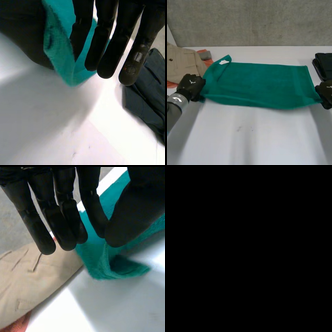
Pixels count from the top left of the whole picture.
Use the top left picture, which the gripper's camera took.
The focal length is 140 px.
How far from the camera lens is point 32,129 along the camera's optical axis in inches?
5.65

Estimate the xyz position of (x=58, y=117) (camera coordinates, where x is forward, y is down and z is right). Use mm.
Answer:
(169, 44, -29)

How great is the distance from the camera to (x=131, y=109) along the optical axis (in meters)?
0.254

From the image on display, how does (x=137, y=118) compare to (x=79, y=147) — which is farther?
(x=137, y=118)

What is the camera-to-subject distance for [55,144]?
5.88 inches

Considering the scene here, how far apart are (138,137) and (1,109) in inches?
8.86

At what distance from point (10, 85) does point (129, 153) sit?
0.195 metres

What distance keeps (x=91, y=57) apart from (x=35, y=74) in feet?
0.288

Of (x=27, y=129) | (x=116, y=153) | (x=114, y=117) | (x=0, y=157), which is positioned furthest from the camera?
(x=114, y=117)

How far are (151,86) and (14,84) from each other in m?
0.237

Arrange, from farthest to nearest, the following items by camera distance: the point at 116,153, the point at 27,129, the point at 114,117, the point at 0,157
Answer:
the point at 114,117
the point at 116,153
the point at 27,129
the point at 0,157

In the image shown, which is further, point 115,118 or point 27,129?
point 115,118

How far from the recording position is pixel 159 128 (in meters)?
0.261

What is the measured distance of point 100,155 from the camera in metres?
0.175

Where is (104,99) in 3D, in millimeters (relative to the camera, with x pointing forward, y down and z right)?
(242, 31, 39)

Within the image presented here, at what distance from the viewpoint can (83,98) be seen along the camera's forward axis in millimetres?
213

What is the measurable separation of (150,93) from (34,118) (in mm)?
214

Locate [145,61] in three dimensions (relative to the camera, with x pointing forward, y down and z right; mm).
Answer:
(285, -44, 135)

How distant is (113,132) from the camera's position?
211 millimetres

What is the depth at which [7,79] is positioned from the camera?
157mm

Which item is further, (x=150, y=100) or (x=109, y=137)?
(x=150, y=100)

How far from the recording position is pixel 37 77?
18.3 centimetres
